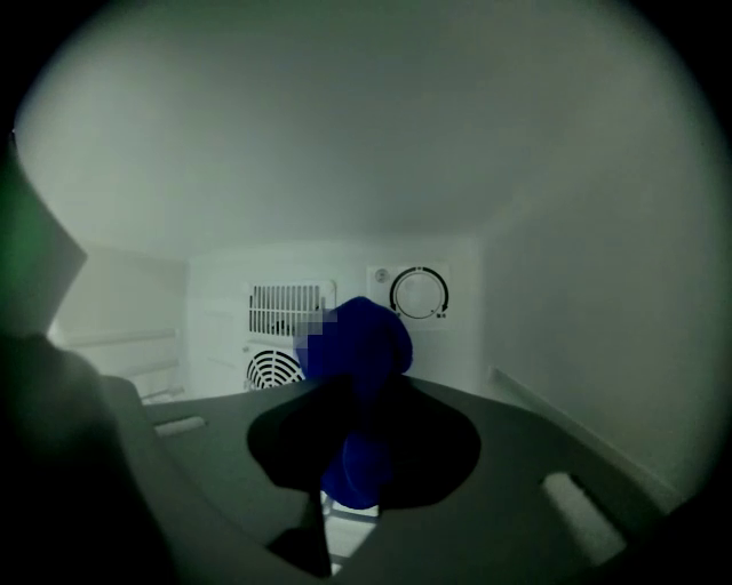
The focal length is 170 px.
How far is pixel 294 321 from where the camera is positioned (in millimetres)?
145

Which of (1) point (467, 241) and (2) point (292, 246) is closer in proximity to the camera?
(1) point (467, 241)

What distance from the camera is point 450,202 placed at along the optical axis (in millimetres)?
83

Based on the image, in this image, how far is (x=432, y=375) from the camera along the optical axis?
126mm

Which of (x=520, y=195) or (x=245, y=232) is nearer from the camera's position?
(x=520, y=195)

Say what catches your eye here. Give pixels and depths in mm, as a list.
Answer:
- round thermostat dial [419,293]: 130 mm
- dark blue cloth [363,353]: 90 mm
- slatted vent [286,306]: 147 mm

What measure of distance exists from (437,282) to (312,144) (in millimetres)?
116

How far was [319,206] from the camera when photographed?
9.3cm

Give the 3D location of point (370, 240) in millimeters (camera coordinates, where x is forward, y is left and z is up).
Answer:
(133, 0, 38)

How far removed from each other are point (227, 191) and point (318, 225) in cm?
6.2

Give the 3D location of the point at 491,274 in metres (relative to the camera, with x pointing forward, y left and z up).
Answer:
(0.107, -0.085, 0.010)

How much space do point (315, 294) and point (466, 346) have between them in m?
0.130

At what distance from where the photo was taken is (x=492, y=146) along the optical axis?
4.3 cm

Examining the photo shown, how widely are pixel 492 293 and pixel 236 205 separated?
174mm

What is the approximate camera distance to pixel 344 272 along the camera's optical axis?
0.139m

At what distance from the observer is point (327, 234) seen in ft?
0.428

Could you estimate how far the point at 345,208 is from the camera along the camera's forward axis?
0.316ft
